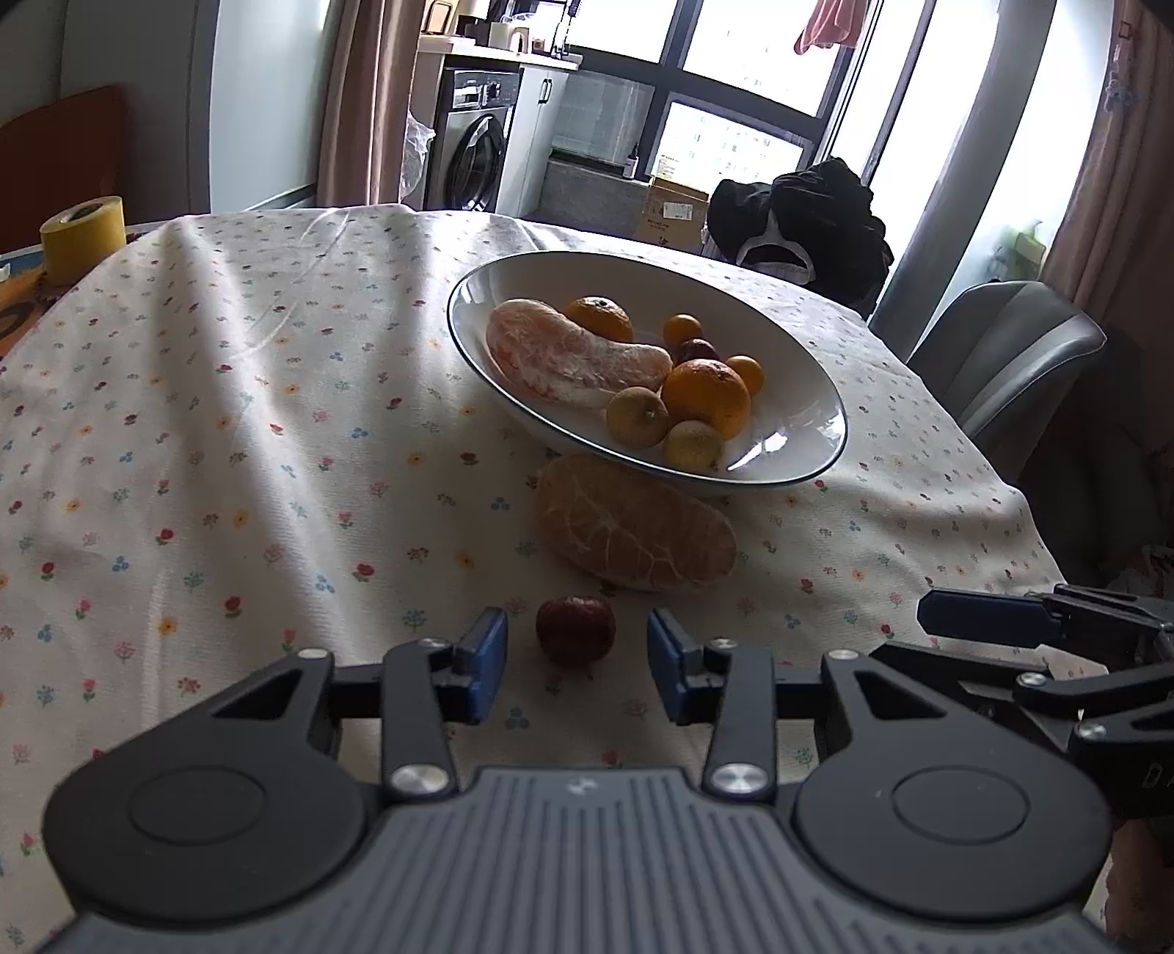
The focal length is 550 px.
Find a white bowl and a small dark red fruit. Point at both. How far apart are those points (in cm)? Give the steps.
White bowl: at (800, 412), depth ≈ 27.8 cm
Small dark red fruit: at (574, 630), depth ≈ 16.3 cm
Offset across the image ≈ 14.9 cm
Depth offset = 27.8 − 16.3 = 11.5 cm
Distance = √(offset across the image² + depth offset²) = √(14.9² + 11.5²) = 18.8 cm
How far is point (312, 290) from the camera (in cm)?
30.1
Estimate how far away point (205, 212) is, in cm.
67.8
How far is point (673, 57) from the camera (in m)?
2.023
